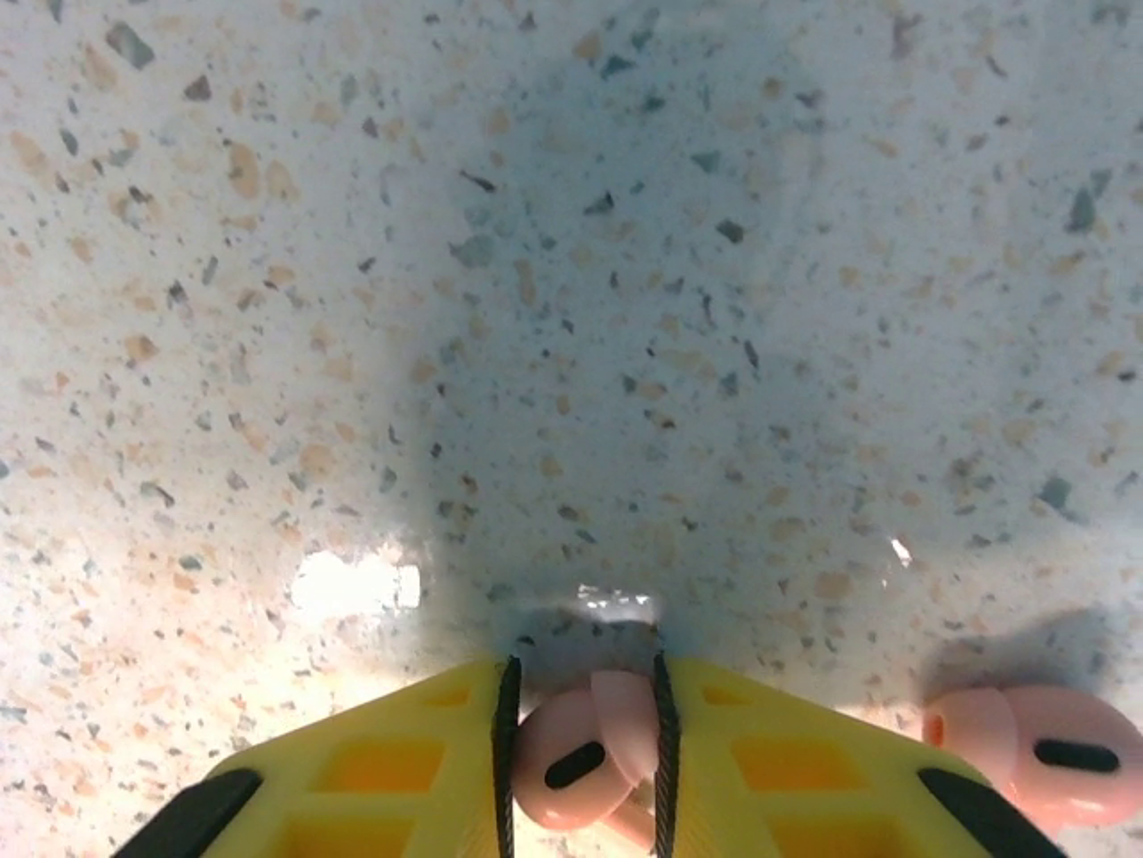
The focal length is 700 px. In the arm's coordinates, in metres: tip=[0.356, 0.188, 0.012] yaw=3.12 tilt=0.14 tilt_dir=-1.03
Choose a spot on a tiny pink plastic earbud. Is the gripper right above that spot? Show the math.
Tiny pink plastic earbud: at (1061, 755)
Going straight down, the gripper lands at: (584, 696)
Gap right in the picture ≈ 0.055 m
Gap up in the picture ≈ 0.002 m
Picture right, in the arm's axes = (cos(yaw), sin(yaw)) = (cos(3.12), sin(3.12)) = (-1.000, 0.022)
Picture up, in the arm's axes = (-sin(yaw), cos(yaw)) = (-0.022, -1.000)
Move = gap right · picture right + gap up · picture up = 0.055 · (-1.000, 0.022) + 0.002 · (-0.022, -1.000) = (-0.055, -0.001) m
New position = tip + move = (0.356, 0.188) + (-0.055, -0.001) = (0.301, 0.187) m
Distance to move = √((-0.055)² + (-0.001)²) = 0.055 m
Lined up (within 0.02 m)? 0.055 ≥ 0.02, so no
